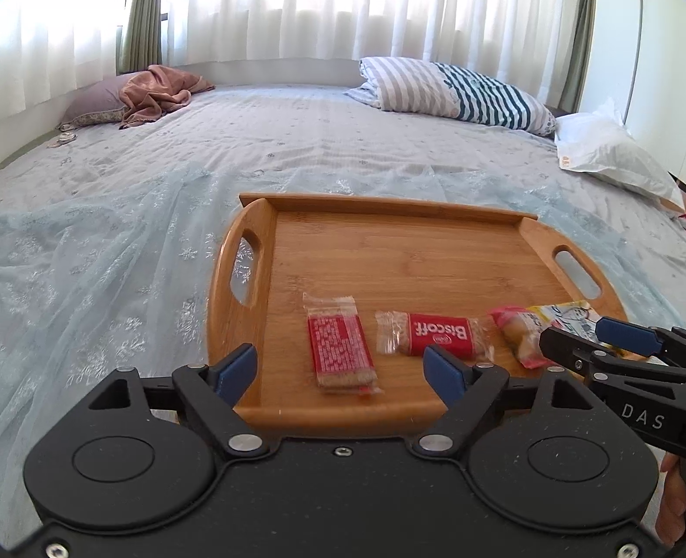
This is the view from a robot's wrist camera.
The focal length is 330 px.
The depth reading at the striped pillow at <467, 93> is 105 cm.
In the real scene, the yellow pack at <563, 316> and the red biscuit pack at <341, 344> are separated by 19 cm, point to point.
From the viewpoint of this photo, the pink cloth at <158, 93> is 76 cm away.
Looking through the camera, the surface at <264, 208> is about 31 cm away.
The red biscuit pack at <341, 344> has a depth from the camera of 20 cm.
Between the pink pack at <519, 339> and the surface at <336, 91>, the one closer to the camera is the pink pack at <519, 339>.
